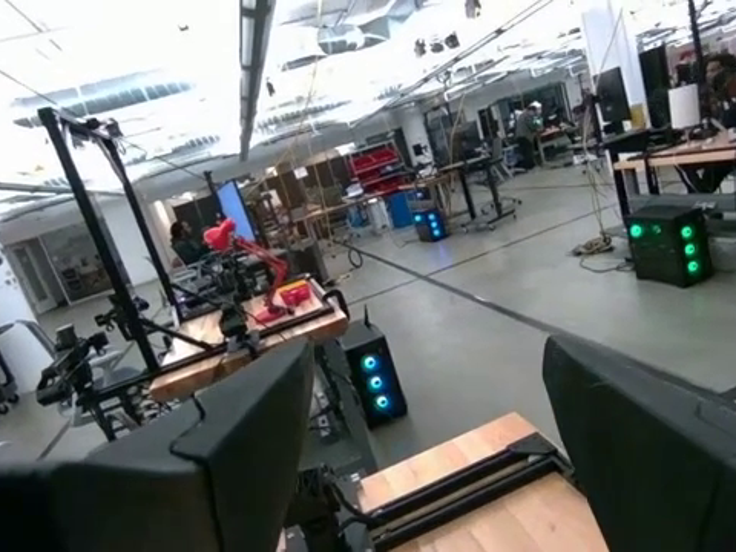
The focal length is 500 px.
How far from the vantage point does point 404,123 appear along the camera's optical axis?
5872 millimetres

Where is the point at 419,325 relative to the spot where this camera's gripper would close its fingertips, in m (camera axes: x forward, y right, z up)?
(3.802, 0.390, -0.371)

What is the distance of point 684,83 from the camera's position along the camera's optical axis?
3052 mm

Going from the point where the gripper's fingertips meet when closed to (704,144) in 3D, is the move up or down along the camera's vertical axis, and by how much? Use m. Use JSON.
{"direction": "up", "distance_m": 0.818}

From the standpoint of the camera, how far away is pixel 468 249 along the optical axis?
220.04 inches

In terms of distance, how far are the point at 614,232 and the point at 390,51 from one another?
3.120 m

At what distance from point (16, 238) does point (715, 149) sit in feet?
20.220

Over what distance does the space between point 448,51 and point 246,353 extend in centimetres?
482.4

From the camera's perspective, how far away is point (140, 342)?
1.946 metres

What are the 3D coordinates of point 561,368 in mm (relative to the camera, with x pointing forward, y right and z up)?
(98, 39, -18)

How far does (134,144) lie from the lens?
515.2cm

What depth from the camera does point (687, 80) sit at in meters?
3.074

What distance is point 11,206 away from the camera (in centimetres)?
519.3

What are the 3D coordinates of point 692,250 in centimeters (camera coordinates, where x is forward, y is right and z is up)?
(305.3, 205.4, 16.1)

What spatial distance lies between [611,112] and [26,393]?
19.785 feet

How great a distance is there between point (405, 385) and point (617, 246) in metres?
2.389

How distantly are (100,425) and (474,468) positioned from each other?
1.629 meters

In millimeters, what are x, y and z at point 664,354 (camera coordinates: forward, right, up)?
(2457, 1505, -400)

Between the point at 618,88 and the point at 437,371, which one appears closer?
the point at 437,371

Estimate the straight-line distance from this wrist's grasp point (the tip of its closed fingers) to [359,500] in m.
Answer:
0.797

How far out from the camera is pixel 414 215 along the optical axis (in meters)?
6.372

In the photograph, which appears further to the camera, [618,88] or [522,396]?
[618,88]

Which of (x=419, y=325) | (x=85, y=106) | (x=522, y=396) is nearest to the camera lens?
(x=522, y=396)

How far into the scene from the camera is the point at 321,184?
5.821 metres

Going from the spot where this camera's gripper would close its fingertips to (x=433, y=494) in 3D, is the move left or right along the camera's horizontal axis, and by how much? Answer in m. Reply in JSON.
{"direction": "right", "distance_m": 0.086}

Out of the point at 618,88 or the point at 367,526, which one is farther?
the point at 618,88

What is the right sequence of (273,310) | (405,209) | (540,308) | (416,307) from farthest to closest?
(405,209) > (416,307) > (540,308) > (273,310)
